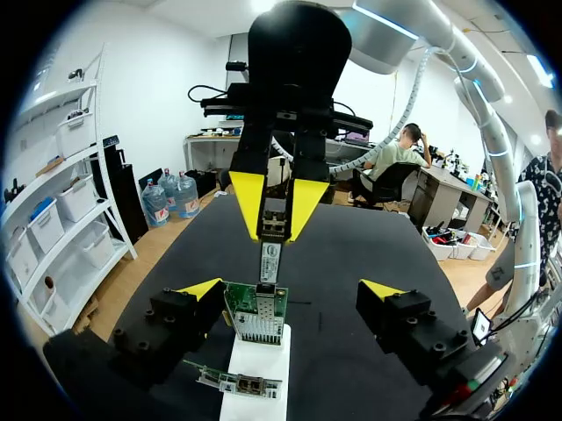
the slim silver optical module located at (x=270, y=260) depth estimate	4.6 in
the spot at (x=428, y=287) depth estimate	12.1 in
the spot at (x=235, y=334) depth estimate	8.9 in
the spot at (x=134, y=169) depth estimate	58.8 in
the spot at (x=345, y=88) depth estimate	89.9 in
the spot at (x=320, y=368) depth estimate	7.3 in
